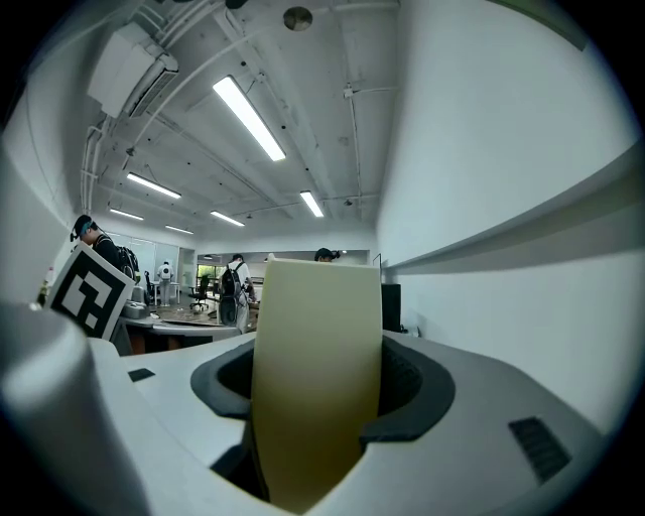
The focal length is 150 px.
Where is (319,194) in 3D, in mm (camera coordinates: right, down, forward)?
(-37, -1487, 3605)

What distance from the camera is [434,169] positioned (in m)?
0.77

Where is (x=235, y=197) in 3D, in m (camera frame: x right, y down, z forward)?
(-2.492, -1.653, 3.904)

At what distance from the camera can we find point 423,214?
1022 millimetres

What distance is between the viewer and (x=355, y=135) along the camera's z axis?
154.8cm

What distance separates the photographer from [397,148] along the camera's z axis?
4.783ft

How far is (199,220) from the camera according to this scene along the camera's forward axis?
4917 mm

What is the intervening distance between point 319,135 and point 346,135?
39.4 centimetres

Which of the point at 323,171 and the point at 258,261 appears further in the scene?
the point at 258,261

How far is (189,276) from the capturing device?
4.77 meters

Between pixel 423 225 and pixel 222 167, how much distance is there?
3744mm

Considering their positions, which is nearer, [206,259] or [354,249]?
[354,249]

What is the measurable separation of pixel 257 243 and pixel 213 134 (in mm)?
3714

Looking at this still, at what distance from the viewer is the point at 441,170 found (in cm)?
68.3

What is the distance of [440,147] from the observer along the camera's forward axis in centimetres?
63.4

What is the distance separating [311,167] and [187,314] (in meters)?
4.80

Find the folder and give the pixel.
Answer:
[317,373]

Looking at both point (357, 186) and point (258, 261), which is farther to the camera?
point (258, 261)
